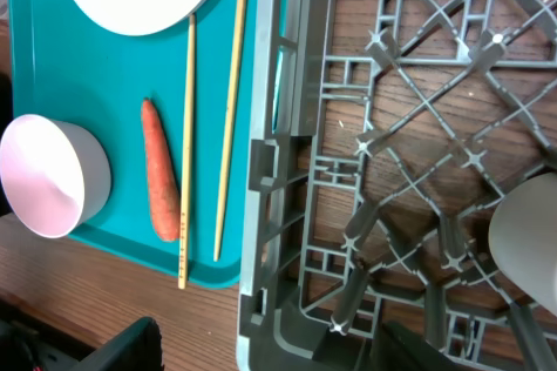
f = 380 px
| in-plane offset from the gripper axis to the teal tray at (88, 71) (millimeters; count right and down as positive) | [-178, -31] |
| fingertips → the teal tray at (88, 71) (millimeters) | 366 |
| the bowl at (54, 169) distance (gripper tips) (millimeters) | 391 |
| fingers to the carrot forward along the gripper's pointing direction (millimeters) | 242 |
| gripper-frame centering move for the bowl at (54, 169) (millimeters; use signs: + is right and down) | [-229, 69] |
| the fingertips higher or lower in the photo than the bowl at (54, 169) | lower |
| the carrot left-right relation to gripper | left |
